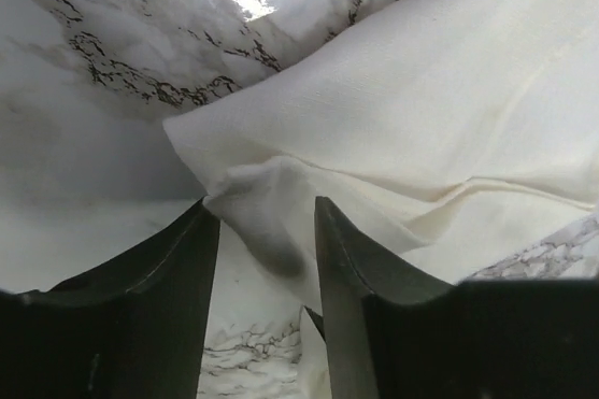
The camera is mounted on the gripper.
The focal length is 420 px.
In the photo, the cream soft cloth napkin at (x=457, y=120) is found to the right of the gripper.
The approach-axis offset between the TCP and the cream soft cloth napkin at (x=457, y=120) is 2.2 in.
